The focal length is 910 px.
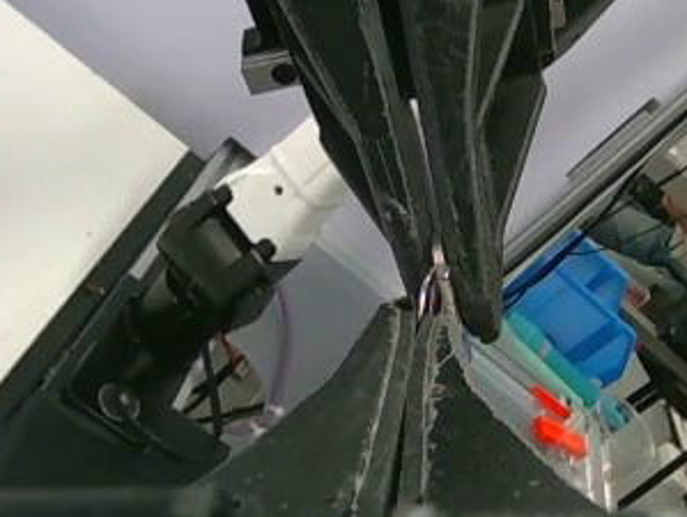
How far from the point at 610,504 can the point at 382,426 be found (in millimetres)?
994

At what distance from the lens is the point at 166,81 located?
0.918 meters

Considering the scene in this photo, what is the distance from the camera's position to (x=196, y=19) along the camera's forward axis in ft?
2.889

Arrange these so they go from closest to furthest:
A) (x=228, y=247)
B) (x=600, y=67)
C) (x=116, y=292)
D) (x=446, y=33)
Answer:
(x=446, y=33)
(x=228, y=247)
(x=116, y=292)
(x=600, y=67)

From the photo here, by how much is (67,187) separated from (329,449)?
0.709m

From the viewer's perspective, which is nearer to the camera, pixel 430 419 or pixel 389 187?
pixel 430 419

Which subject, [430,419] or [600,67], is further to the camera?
[600,67]

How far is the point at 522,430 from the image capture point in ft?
3.229

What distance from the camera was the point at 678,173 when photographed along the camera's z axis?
88.3cm

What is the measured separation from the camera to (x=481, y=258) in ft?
0.530

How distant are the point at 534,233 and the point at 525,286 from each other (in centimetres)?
8.3

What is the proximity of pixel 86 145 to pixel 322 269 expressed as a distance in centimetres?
25.7

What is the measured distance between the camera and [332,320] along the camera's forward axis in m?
0.882

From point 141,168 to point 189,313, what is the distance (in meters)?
0.223

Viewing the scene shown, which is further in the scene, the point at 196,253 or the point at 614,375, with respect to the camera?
the point at 614,375

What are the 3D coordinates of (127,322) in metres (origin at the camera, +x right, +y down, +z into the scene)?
(-0.156, 0.046, 0.683)

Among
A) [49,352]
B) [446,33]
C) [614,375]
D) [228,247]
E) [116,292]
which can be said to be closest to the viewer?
[446,33]

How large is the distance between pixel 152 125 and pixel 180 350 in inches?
11.32

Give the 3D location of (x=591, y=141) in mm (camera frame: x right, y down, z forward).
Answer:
(245, -115, 868)

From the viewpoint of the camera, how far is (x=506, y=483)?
79 millimetres

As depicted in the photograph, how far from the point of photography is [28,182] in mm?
734

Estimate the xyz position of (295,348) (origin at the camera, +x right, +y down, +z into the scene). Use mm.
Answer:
(-41, 79, 820)

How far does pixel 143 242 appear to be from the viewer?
0.780 metres
